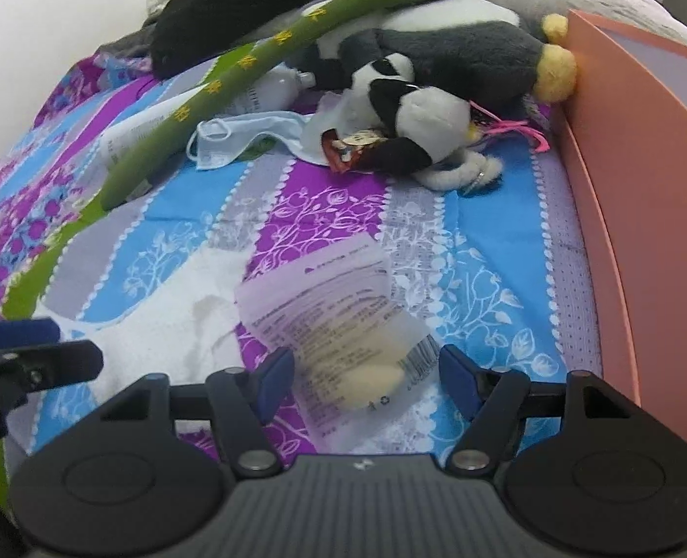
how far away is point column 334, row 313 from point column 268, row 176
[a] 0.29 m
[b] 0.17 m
[b]
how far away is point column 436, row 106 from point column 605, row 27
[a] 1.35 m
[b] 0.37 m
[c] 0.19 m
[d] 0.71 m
[c]
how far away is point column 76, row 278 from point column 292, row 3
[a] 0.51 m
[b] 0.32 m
[a]
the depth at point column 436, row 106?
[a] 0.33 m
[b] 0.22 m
[b]
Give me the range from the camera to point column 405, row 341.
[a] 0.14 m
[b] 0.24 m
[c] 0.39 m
[a]
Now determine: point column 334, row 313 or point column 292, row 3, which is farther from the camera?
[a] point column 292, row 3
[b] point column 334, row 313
[a]
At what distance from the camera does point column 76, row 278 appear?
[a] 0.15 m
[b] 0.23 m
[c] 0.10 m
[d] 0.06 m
[b]
